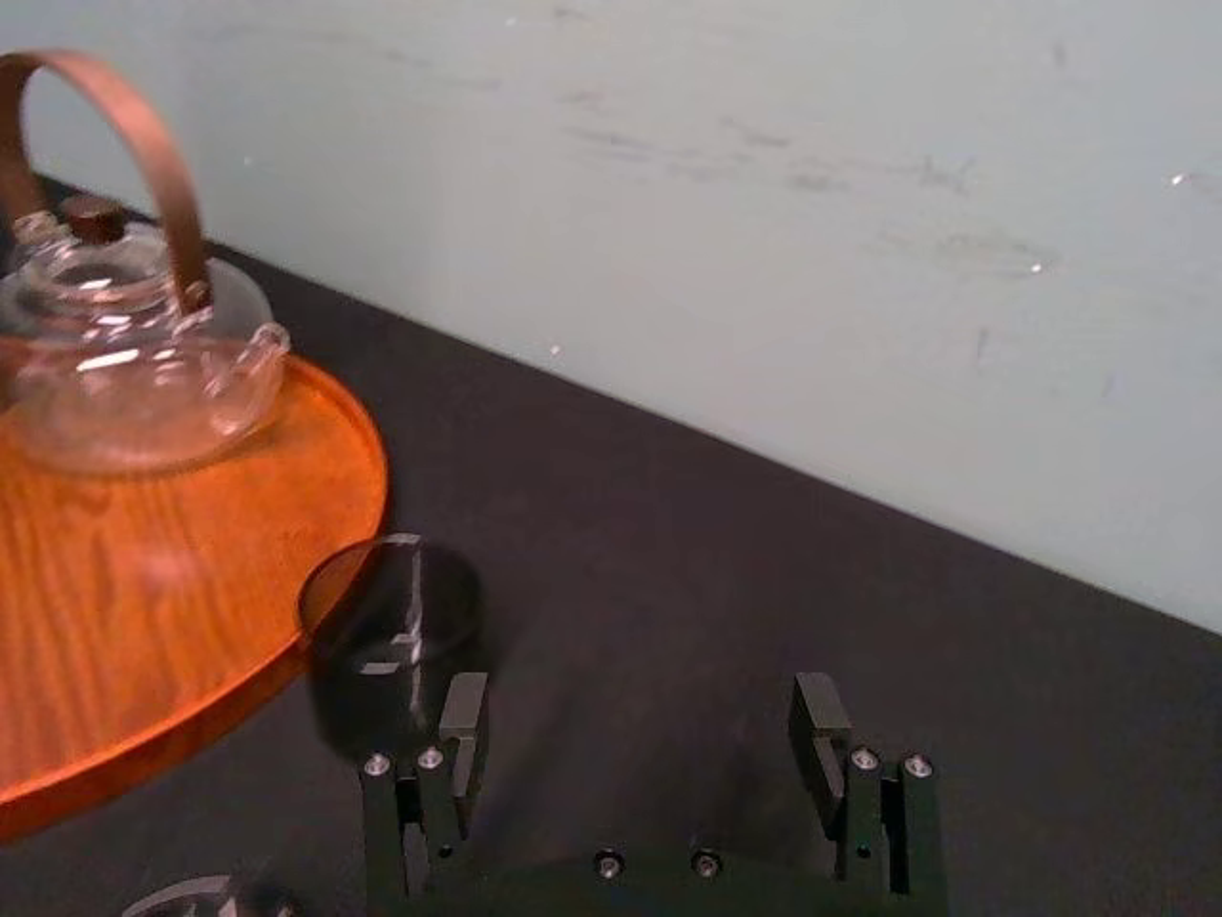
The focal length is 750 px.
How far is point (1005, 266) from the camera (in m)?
0.379
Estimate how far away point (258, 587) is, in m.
0.333
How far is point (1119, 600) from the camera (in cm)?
41.0
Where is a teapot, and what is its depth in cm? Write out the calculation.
Pixel: (142, 348)
Endpoints: (145, 102), (145, 470)
Size in the image = 470 - 102 = 368 px
Actual size ~ 16.9 cm
Depth = focal length * actual size / size in the image = 750 * 16.9 / 368 = 34.4 cm
